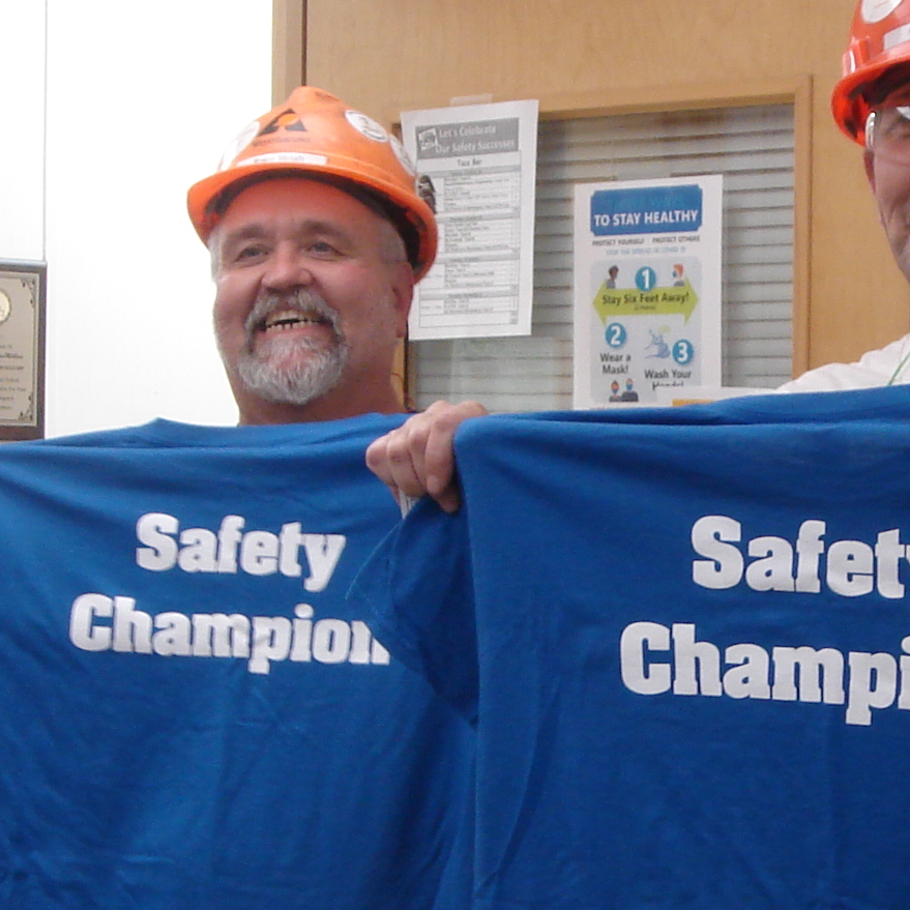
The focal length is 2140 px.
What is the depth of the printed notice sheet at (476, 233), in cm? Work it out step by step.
Endpoints: (469, 104), (476, 337)
Real size ≈ 34.6 cm
Size in the image = √((476 − 469)² + (337 − 104)²) = 233 px
Depth = focal length × real size ÷ size in the image = 2140 × 34.6 ÷ 233 = 317.8 cm
